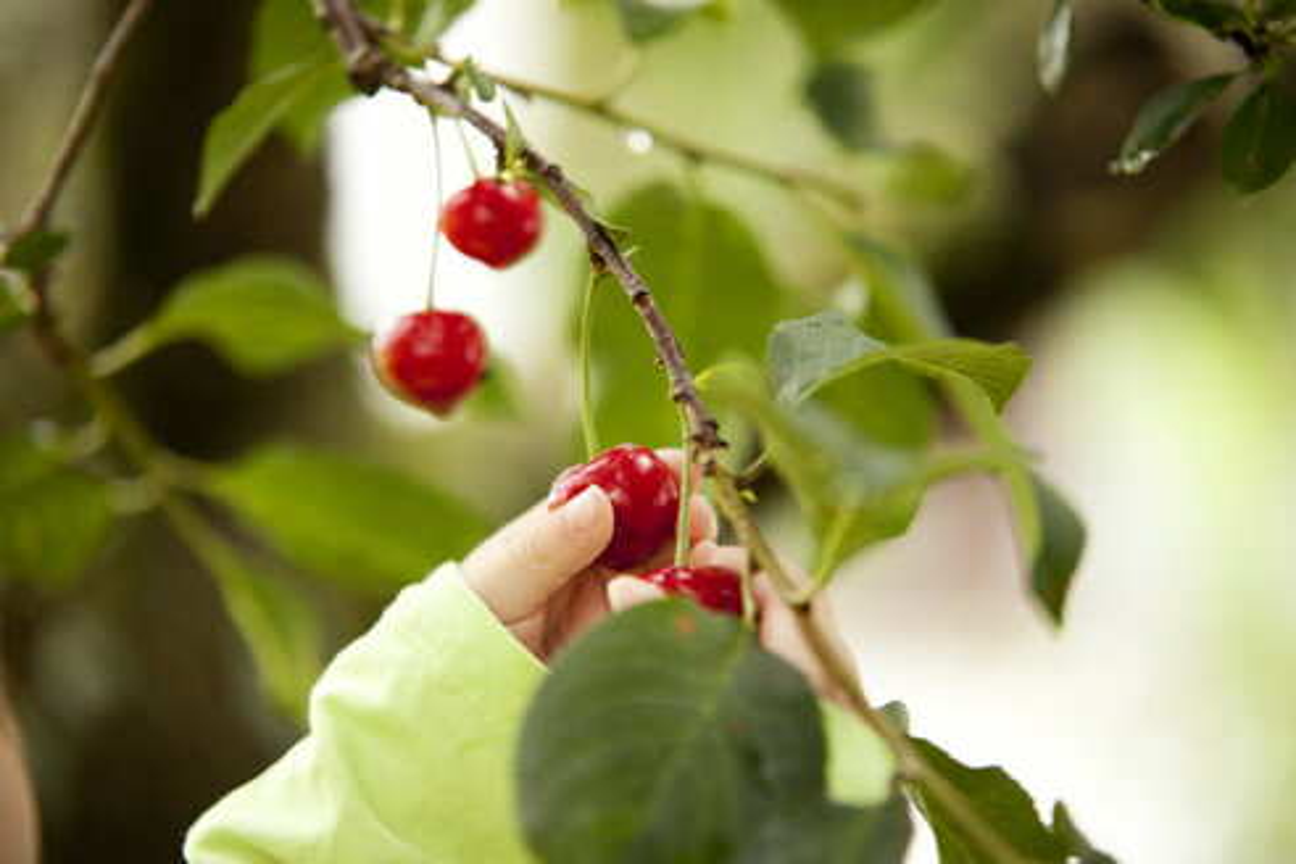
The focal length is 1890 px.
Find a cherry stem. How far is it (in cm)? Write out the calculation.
Location: (438, 209)
Edges: (430, 306), (435, 114)
Apparent size = √((435 - 430)² + (306 - 114)²) = 192 px
Real size ≈ 3.4 cm
Depth = focal length × real size / apparent size = 1890 × 3.4 / 192 = 33.5 cm
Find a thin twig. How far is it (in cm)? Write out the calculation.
Location: (678, 140)
Edges: (430, 51), (862, 204)
Apparent size = √((862 - 430)² + (204 - 51)²) = 458 px
Real size ≈ 9.0 cm
Depth = focal length × real size / apparent size = 1890 × 9.0 / 458 = 37.1 cm
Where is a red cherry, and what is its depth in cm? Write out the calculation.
Location: (628, 501)
Edges: (591, 459), (662, 541)
Apparent size = √((662 - 591)² + (541 - 459)²) = 108 px
Real size ≈ 1.6 cm
Depth = focal length × real size / apparent size = 1890 × 1.6 / 108 = 28.0 cm
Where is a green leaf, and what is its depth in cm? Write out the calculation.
Location: (346, 514)
Edges: (214, 480), (470, 546)
Apparent size = √((470 - 214)² + (546 - 480)²) = 264 px
Real size ≈ 6.2 cm
Depth = focal length × real size / apparent size = 1890 × 6.2 / 264 = 44.4 cm
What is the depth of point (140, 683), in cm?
54.4
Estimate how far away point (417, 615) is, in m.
0.303
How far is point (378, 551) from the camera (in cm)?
44.1
